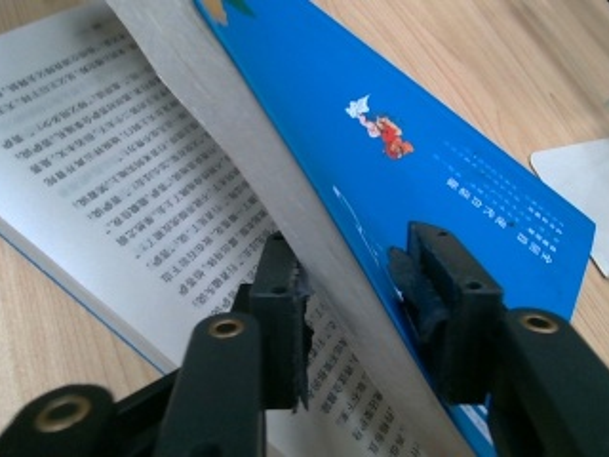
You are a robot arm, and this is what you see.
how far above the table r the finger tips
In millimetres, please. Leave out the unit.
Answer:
61
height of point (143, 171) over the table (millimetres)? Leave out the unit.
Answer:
0
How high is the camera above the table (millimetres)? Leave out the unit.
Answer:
156
